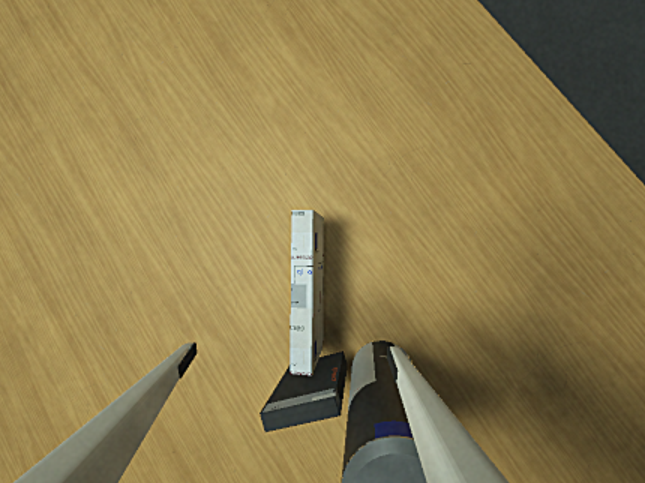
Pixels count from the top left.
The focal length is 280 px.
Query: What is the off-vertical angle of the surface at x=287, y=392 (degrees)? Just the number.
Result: 0
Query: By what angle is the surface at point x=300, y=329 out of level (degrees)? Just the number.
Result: 0
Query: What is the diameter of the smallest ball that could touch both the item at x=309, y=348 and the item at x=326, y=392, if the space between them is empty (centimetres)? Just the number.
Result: 0.7
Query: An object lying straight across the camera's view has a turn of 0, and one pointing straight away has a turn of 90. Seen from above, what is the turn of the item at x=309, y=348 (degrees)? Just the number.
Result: 90
